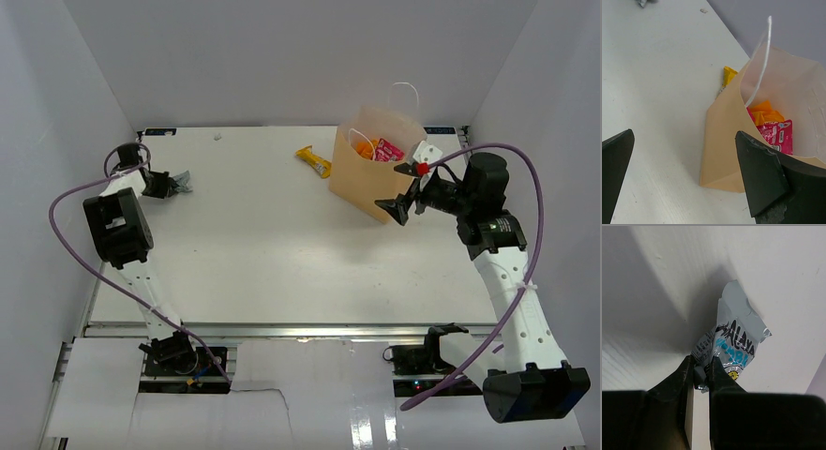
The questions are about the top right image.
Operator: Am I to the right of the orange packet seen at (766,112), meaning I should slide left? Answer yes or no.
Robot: No
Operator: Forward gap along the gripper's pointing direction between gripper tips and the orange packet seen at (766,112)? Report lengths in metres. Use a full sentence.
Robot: To be level with the orange packet seen at (766,112), the gripper must still advance 0.17 m.
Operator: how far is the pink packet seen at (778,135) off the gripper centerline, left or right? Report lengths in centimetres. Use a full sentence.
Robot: The side offset from the fingertips to the pink packet seen at (778,135) works out to 18 cm right.
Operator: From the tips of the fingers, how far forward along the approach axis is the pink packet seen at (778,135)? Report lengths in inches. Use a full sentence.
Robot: Along where the gripper points, the separation between its tips and the pink packet seen at (778,135) is 5 in.
